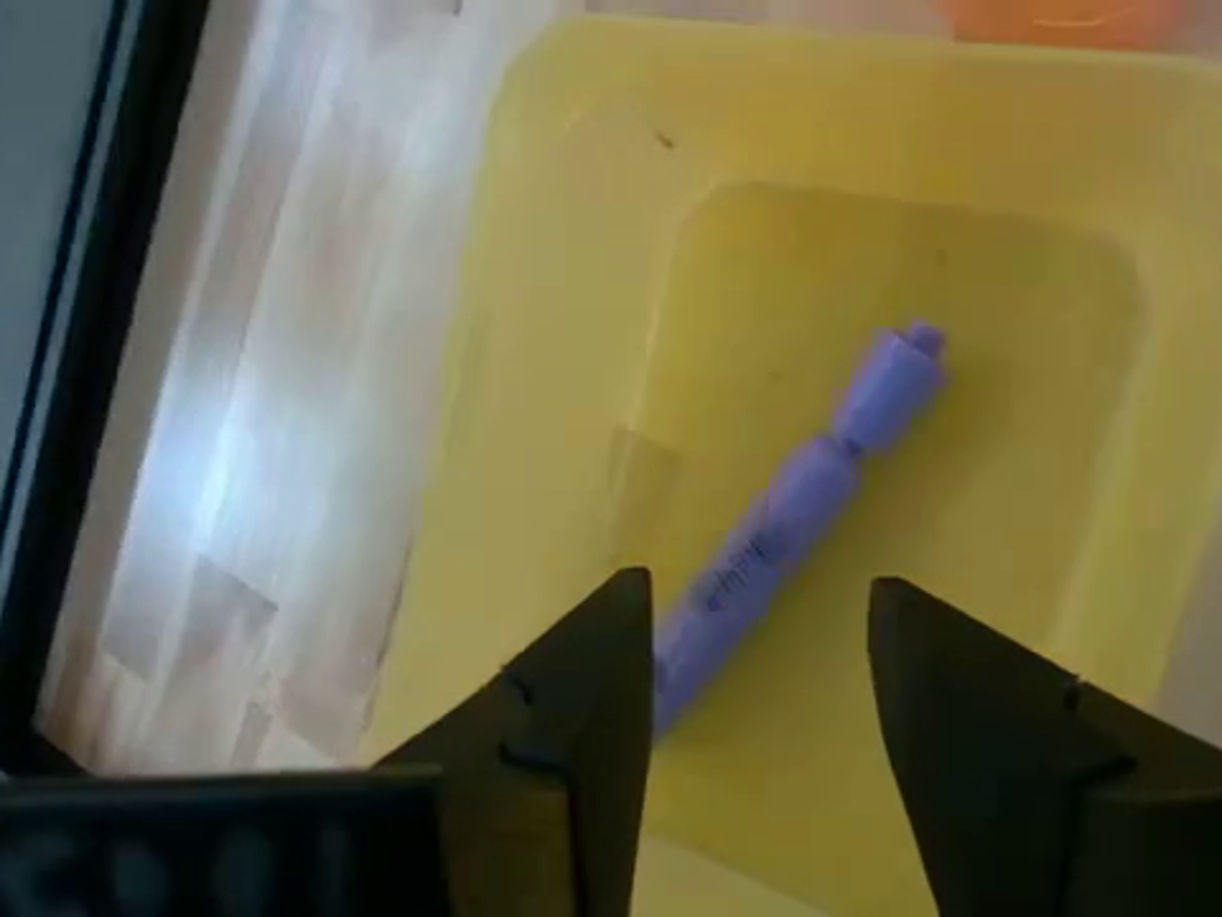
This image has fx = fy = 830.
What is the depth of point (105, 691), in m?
0.282
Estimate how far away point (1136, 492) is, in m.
0.162
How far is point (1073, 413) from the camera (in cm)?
16.6
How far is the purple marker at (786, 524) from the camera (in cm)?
17.5
